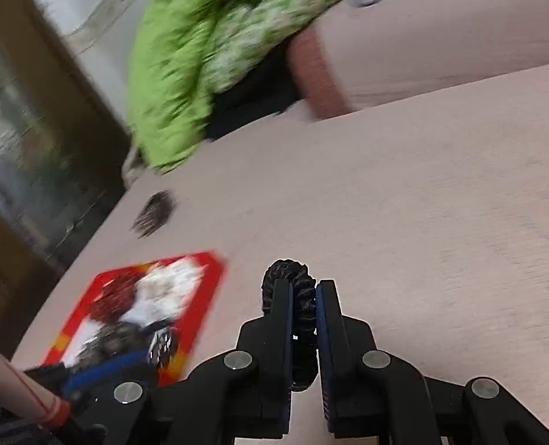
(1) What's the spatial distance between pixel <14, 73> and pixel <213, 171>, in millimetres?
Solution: around 942 millimetres
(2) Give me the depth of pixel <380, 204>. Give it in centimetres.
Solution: around 34.8 centimetres
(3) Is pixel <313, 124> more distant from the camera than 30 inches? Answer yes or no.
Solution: no
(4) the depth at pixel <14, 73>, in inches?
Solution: around 35.7 inches
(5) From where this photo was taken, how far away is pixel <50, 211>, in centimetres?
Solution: around 103.0 centimetres
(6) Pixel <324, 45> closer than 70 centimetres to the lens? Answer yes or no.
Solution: yes
